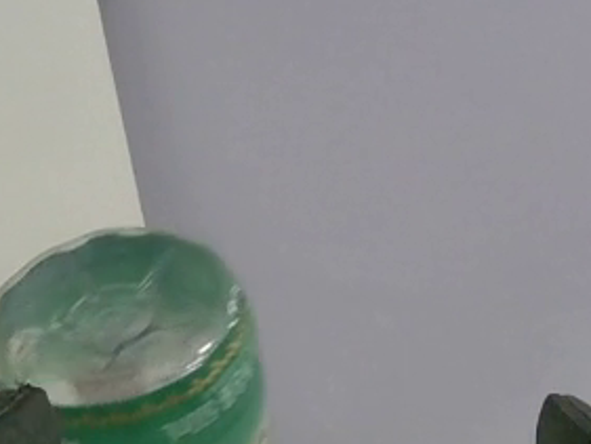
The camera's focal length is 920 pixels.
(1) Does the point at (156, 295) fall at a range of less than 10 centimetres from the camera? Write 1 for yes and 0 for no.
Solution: 0
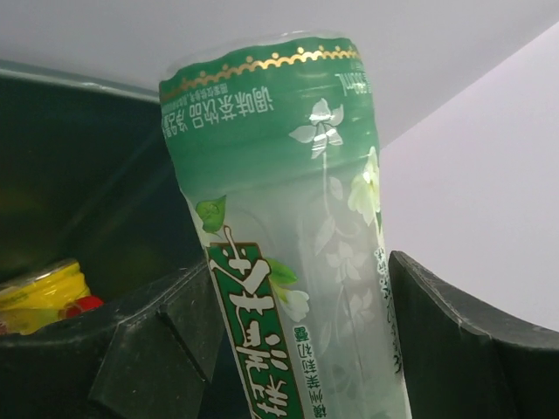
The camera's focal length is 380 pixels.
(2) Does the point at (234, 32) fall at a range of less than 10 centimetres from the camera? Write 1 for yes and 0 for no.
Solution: 0
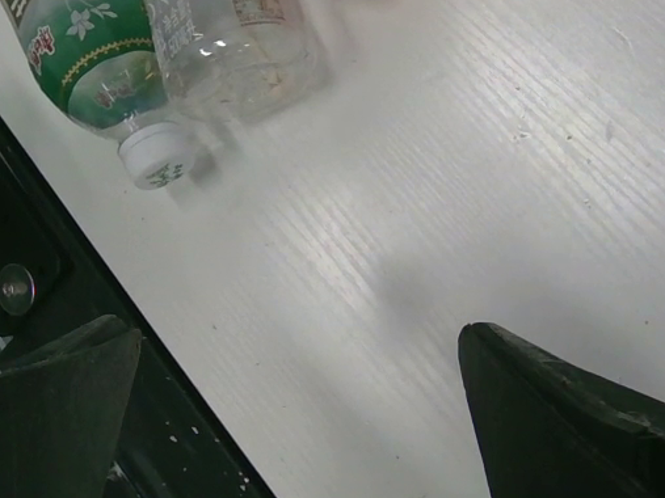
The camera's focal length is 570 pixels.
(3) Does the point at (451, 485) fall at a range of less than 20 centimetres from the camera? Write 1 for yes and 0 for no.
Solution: 0
